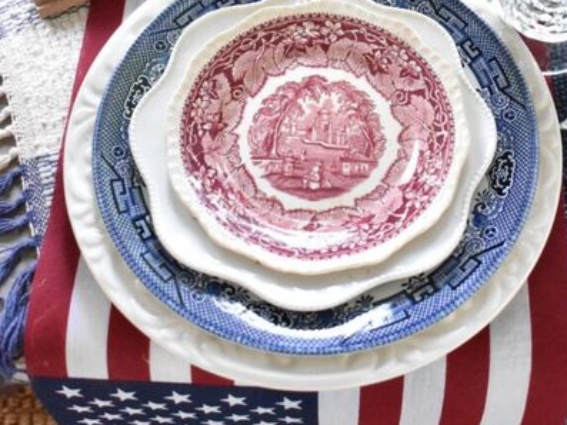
Question: Find the distance between the white dinner plate at (274, 361) and the american flag placemat at (266, 424).
[a] 0.111 metres
[b] 0.051 metres
[c] 0.023 metres
Answer: [a] 0.111 metres

Question: Work out how far the point at (510, 197) is from the blue and white platter at (376, 304).
[a] 0.068 metres
[b] 0.107 metres
Answer: [b] 0.107 metres

Question: Estimate the camera's range to the point at (222, 93).
[a] 0.088 metres
[b] 0.414 metres
[c] 0.191 metres
[d] 0.897 metres
Answer: [d] 0.897 metres

Question: Checking: how far is the white dinner plate at (274, 361) from my camera right now?
[a] 0.809 metres
[b] 0.507 metres
[c] 0.318 metres
Answer: [a] 0.809 metres

